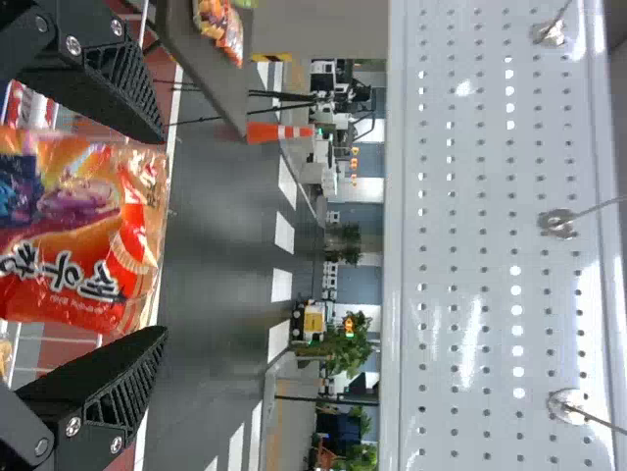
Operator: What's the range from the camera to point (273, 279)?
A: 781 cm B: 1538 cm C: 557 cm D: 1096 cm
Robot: C
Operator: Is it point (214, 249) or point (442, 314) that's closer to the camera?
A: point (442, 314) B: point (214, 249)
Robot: A
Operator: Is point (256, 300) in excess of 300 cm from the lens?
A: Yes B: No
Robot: A
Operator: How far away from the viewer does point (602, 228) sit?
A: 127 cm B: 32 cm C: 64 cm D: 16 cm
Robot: B
